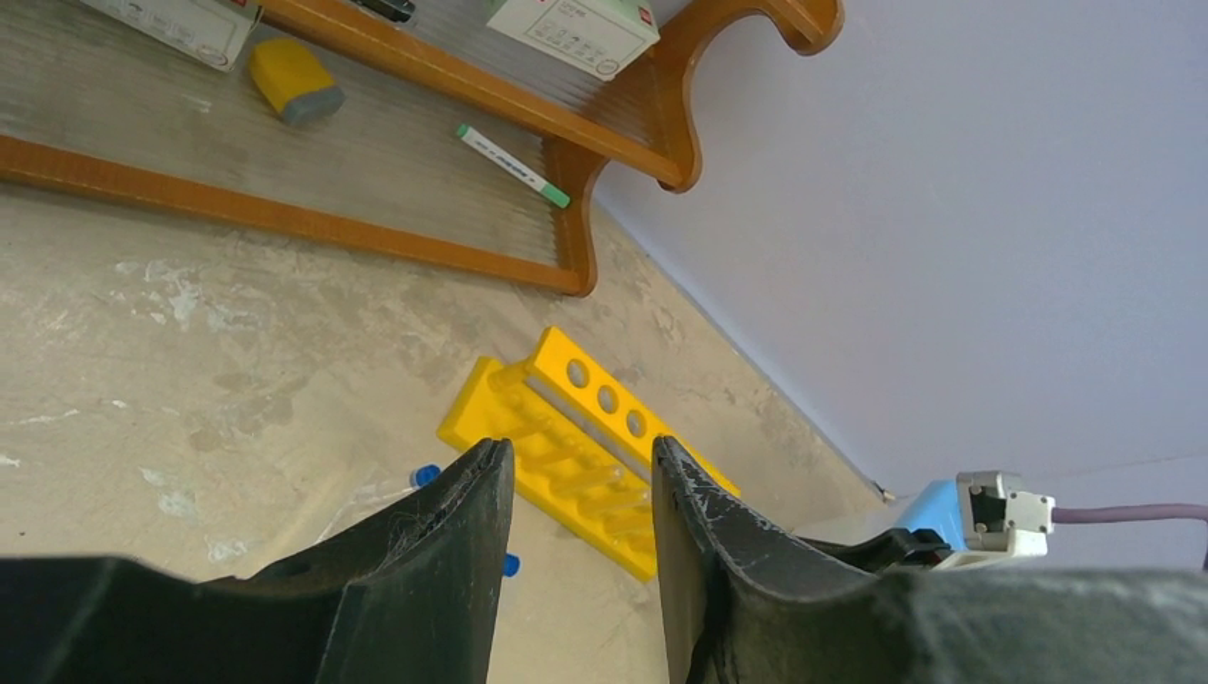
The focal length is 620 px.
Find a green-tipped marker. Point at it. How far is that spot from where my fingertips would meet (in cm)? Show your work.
Where the fingertips would meet: at (582, 447), depth: about 14.8 cm
Green-tipped marker: at (467, 134), depth: about 52.1 cm
Forward = object depth - fingertip depth = 52.1 - 14.8 = 37.3 cm
Right of the fingertips: about -11.6 cm
Down from the fingertips: about -20.6 cm
Total distance = sqrt(forward^2 + right^2 + down^2) = sqrt(37.3^2 + (-11.6)^2 + (-20.6)^2) = 44.2 cm
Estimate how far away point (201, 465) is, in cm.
33.9
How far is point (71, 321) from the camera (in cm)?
31.8
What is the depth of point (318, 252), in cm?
42.5
